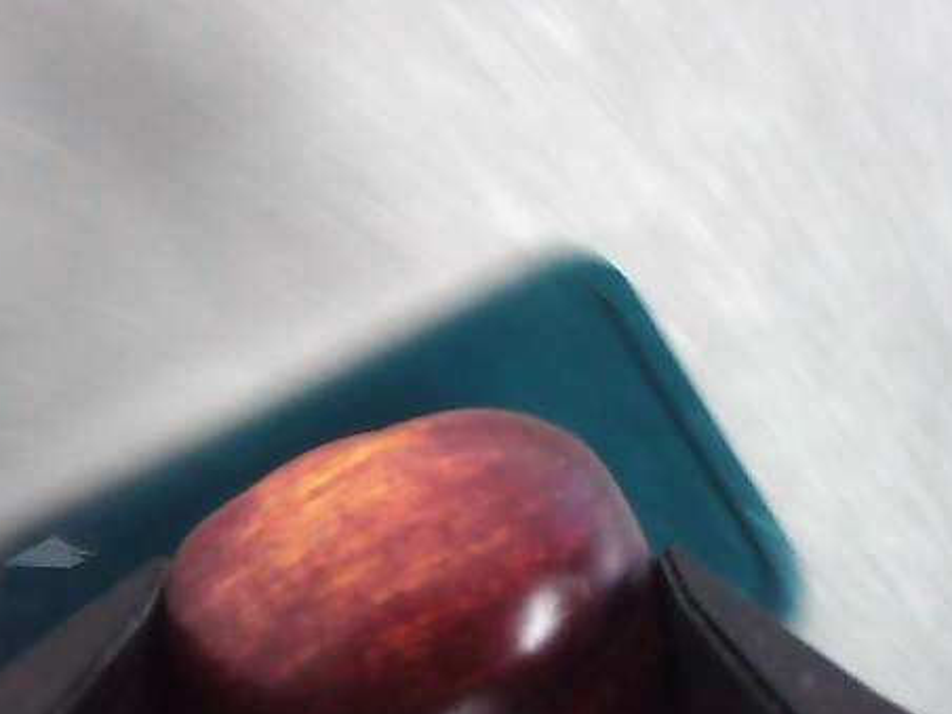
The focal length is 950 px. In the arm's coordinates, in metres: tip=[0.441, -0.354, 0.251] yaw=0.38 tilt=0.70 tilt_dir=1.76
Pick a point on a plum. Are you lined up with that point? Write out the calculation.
Plum: at (422, 632)
Going straight down, the gripper lands at: (427, 582)
Offset right in the picture ≈ -0.005 m
Offset up in the picture ≈ -0.008 m
Picture right, in the arm's axes = (cos(yaw), sin(yaw)) = (cos(0.38), sin(0.38)) = (0.929, 0.371)
Picture up, in the arm's axes = (-sin(yaw), cos(yaw)) = (-0.371, 0.929)
Move = offset right × picture right + offset up × picture up = -0.005 × (0.929, 0.371) + (-0.008) × (-0.371, 0.929) = (-0.002, -0.009) m
Goal = tip + move = (0.441, -0.354) + (-0.002, -0.009) = (0.439, -0.363) m
Length of the move = √((-0.002)² + (-0.009)²) = 0.009 m
Lined up (within 0.02 m)? 0.009 < 0.02, so yes
